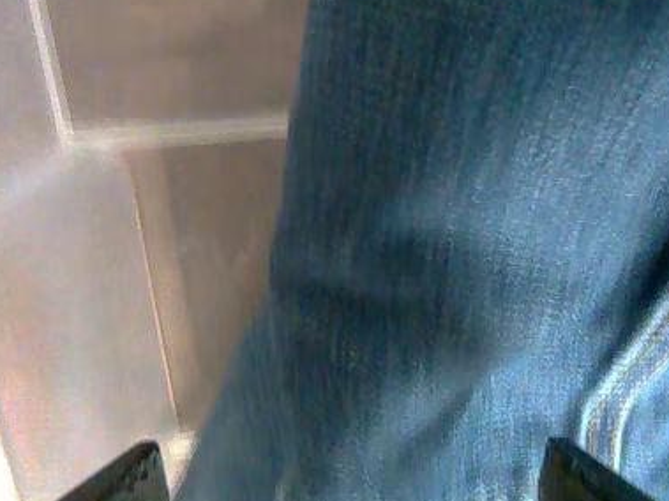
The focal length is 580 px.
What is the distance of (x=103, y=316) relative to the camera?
17.2 centimetres

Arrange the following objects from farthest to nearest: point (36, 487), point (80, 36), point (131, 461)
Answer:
point (36, 487)
point (80, 36)
point (131, 461)

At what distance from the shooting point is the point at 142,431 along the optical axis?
0.188 m

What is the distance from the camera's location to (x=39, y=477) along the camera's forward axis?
7.51 inches

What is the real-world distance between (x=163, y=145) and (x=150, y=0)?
0.124 ft

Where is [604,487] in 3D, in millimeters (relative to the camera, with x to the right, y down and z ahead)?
(35, 31, 71)

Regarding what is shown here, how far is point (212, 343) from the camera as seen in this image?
0.180 meters

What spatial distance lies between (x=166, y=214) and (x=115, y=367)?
52 mm

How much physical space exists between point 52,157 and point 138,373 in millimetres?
69

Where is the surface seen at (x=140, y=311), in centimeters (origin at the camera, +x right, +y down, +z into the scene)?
(-5.8, 1.8, 17.3)

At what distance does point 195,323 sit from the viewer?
0.581ft

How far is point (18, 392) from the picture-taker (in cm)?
17.9

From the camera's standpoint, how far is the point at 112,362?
178mm

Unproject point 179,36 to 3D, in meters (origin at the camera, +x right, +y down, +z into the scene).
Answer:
(-0.042, -0.058, 0.158)

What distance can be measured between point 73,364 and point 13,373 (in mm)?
18

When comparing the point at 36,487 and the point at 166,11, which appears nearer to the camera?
the point at 166,11

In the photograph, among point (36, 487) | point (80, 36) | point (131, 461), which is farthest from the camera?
point (36, 487)

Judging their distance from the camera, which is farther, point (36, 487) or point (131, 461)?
point (36, 487)

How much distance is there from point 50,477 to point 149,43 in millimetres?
143

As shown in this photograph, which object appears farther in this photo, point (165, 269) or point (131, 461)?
point (165, 269)

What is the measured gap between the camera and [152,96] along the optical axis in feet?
0.524

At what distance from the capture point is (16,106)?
156 millimetres

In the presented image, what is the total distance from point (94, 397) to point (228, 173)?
8.3 cm
